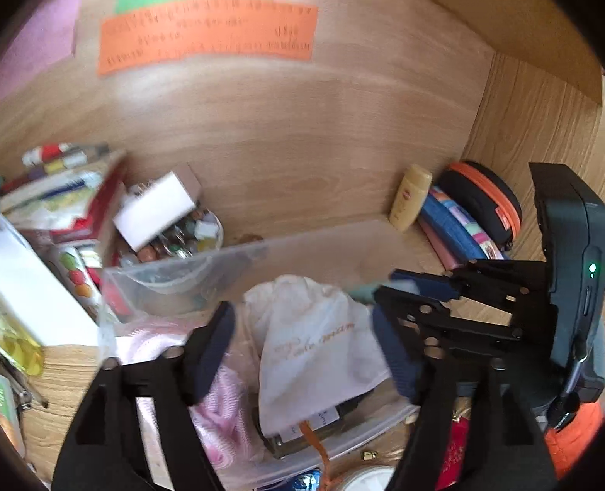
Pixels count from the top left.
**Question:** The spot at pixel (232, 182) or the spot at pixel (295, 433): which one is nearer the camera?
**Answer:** The spot at pixel (295, 433).

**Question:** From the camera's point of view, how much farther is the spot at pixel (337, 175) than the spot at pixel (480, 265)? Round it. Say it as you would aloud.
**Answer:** Fifteen centimetres.

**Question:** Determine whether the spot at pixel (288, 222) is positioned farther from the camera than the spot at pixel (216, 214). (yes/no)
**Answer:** Yes.

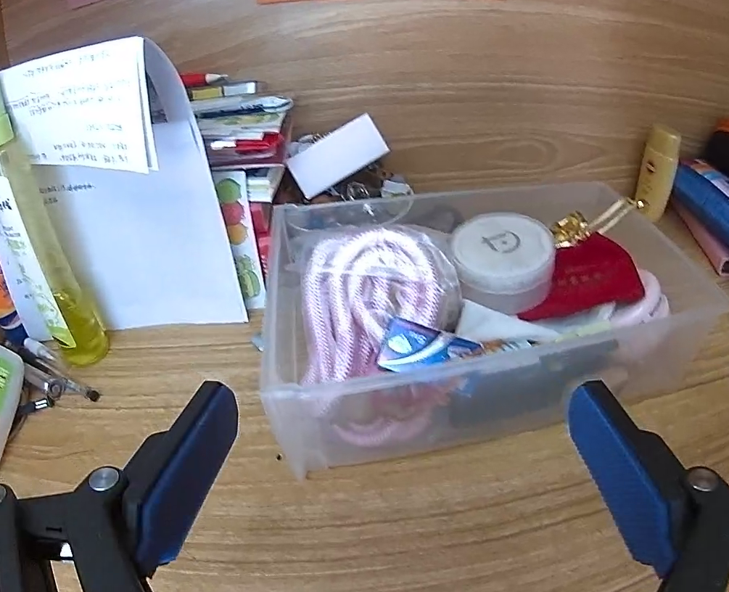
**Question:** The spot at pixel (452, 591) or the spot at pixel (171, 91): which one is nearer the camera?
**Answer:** The spot at pixel (452, 591).

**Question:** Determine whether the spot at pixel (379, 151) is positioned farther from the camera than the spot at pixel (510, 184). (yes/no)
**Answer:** No.

